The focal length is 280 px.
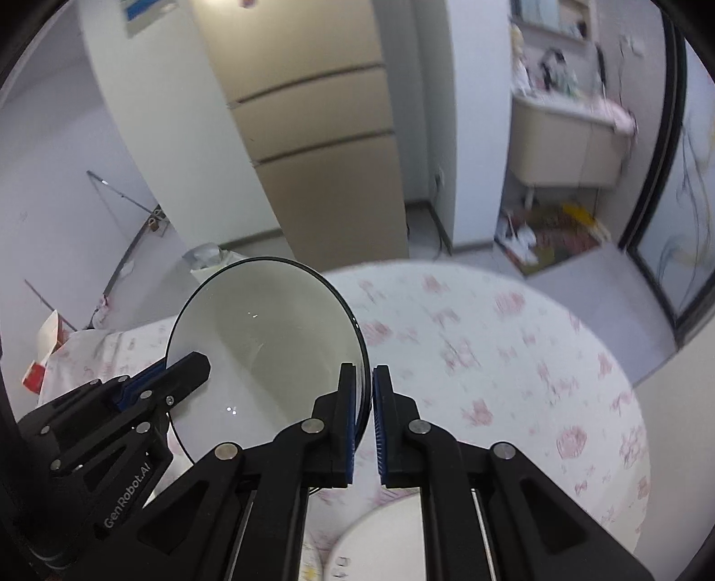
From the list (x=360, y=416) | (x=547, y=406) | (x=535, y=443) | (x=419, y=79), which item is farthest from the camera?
(x=419, y=79)

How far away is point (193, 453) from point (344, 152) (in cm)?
95.2

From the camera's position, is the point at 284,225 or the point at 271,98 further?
the point at 284,225

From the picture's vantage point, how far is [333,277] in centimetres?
42.3

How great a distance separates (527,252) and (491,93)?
0.870 metres

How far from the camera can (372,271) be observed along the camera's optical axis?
16.41 inches

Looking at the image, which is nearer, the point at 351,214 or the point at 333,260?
the point at 351,214

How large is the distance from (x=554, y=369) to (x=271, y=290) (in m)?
0.322

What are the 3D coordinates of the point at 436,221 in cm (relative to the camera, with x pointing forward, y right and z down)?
(153.7, 45.6, -40.4)

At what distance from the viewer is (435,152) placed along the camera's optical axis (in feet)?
4.041

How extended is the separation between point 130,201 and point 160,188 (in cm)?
158.8

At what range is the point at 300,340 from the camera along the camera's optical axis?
15.2cm

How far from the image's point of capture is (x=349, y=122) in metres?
0.796

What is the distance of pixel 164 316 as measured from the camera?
1.515 meters

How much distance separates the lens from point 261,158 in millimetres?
864

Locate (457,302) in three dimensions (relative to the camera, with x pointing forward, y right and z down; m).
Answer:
(0.355, 0.134, 0.015)

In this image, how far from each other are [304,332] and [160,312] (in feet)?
6.259

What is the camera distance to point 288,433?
0.071 metres

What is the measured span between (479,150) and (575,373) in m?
0.987

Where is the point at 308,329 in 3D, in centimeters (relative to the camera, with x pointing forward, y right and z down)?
(14.9, -2.7, 2.1)

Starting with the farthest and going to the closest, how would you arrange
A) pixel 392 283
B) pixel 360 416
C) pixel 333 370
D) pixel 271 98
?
pixel 271 98, pixel 392 283, pixel 333 370, pixel 360 416

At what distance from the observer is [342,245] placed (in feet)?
3.943

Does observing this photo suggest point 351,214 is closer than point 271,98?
No
